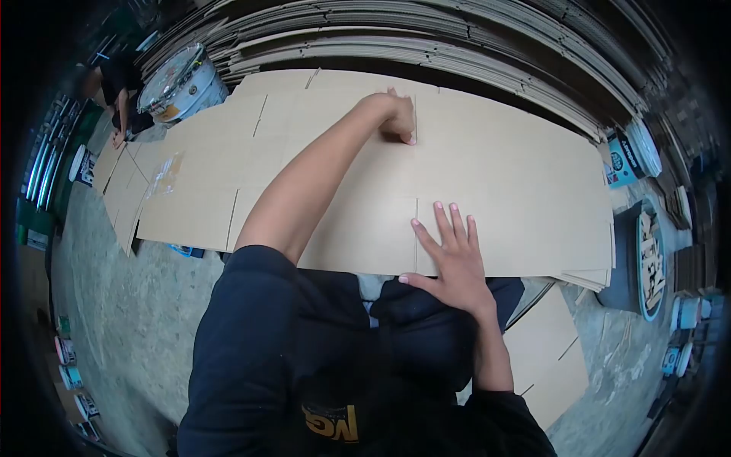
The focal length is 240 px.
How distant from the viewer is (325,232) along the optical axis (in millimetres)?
394

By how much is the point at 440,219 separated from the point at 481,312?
16.5 centimetres

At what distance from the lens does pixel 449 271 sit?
33.8cm

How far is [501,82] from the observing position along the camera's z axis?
438mm

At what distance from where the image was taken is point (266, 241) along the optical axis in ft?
0.66

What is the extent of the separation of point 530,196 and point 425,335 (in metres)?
0.36

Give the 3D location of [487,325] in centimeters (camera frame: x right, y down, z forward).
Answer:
(17.2, 13.8, 31.3)

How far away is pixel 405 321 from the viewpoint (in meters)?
0.46

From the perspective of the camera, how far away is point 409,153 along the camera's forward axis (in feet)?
1.35

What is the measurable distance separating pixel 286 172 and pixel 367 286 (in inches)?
17.94

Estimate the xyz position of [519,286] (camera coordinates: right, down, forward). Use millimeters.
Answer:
(347, 124, 479)

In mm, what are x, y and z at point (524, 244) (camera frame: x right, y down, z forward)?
(320, 19, 431)

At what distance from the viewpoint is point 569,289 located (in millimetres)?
615

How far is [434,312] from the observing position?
459 mm

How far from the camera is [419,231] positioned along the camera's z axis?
14.78 inches
